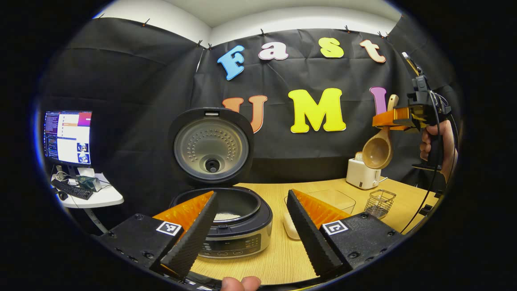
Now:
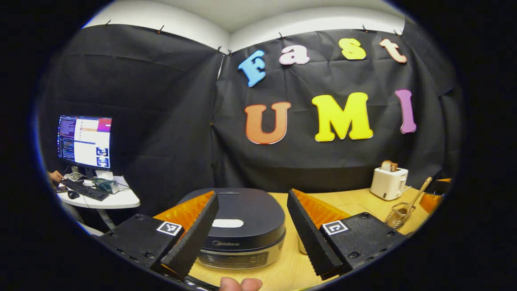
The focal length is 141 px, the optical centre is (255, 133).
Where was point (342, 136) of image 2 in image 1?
[316, 128]
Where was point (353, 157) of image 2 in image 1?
[327, 148]
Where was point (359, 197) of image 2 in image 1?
[335, 186]
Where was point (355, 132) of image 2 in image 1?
[328, 125]
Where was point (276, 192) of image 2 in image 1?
[257, 183]
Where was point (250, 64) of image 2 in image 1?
[229, 58]
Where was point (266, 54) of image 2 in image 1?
[246, 49]
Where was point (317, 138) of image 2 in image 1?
[292, 129]
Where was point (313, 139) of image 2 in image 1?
[289, 131]
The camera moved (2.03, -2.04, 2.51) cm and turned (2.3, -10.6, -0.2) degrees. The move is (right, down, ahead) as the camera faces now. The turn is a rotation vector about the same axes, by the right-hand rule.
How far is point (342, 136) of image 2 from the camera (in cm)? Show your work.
Same point in image 1: (316, 128)
Lens distortion: too large to triangulate
Estimated depth ≈ 64.9 cm
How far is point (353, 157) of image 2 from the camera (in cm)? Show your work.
Same point in image 1: (327, 148)
Lens distortion: too large to triangulate
Estimated depth ≈ 61.0 cm
